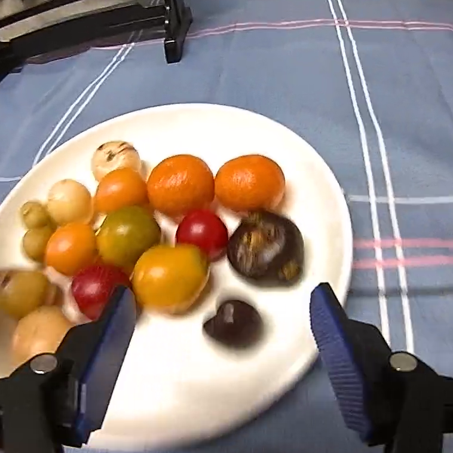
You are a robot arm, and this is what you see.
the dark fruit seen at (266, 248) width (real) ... 0.043 m
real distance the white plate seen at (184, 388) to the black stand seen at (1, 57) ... 0.603 m
